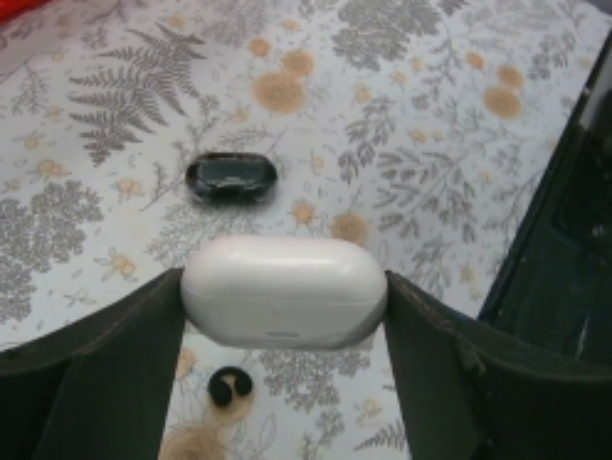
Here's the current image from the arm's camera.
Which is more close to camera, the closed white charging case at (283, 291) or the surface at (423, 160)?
closed white charging case at (283, 291)
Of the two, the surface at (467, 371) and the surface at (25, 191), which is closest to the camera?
surface at (467, 371)
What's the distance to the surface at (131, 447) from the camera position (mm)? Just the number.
96
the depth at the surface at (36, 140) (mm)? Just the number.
307
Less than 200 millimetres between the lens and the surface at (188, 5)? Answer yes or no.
no
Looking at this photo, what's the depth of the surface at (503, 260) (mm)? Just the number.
340
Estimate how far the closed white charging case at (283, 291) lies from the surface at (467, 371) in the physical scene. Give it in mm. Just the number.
58
